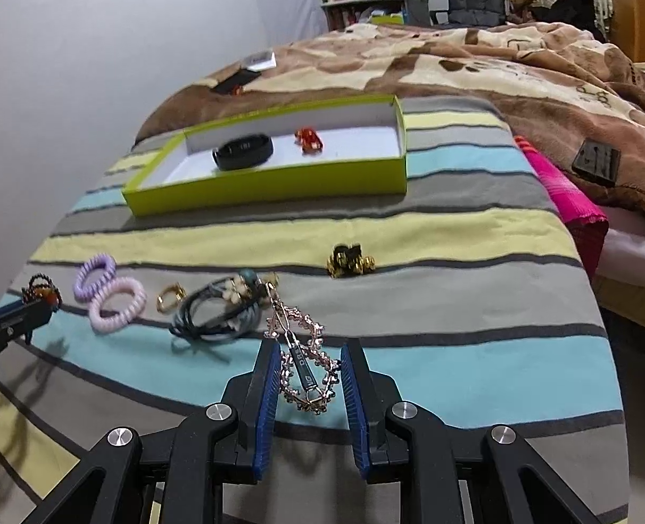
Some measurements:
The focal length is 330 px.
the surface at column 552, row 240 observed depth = 179 millimeters
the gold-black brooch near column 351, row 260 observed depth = 194 millimeters
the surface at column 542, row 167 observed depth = 345 millimeters
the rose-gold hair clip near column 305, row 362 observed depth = 126 millimeters
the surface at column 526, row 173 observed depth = 235 millimeters
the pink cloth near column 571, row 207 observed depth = 314 millimeters
